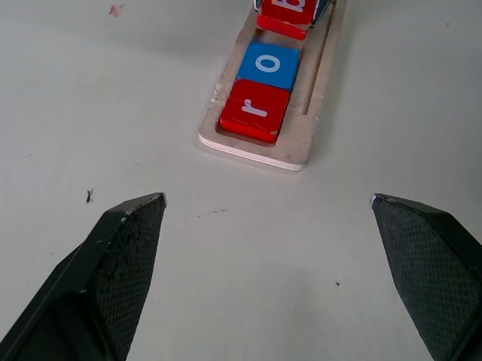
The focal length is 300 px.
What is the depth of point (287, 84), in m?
0.163
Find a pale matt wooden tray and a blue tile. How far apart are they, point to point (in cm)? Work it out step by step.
Pale matt wooden tray: pixel (290, 152), depth ≈ 15.2 cm
Blue tile: pixel (268, 64), depth ≈ 16.9 cm
Offset across the image ≈ 5.3 cm
Depth offset = 16.9 - 15.2 = 1.7 cm
Total distance = √(offset across the image² + depth offset²) = √(5.3² + 1.7²) = 5.6 cm
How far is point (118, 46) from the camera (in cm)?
18.5
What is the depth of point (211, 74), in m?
0.178
